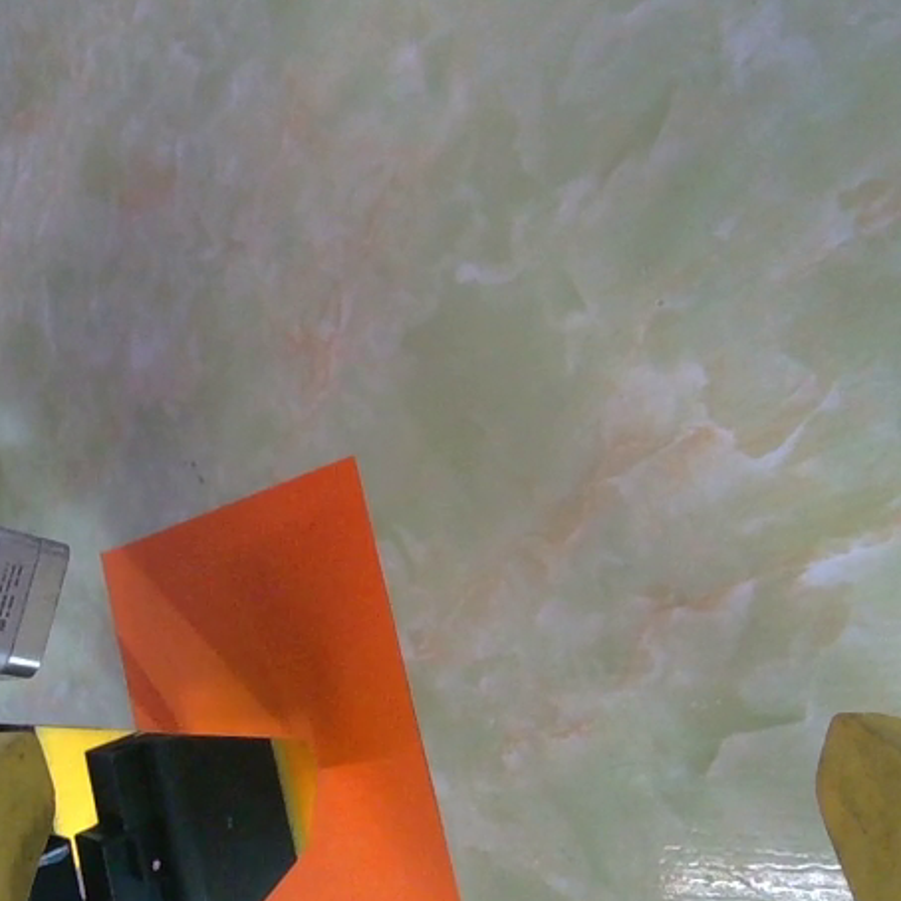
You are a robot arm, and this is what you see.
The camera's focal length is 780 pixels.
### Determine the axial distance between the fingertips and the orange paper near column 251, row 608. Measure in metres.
approximately 0.169 m

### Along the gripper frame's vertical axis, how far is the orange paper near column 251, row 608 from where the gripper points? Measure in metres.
down 0.099 m

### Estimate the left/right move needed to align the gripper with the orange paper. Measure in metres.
left 0.064 m

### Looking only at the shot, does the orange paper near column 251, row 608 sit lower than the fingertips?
no

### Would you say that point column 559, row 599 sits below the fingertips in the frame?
no

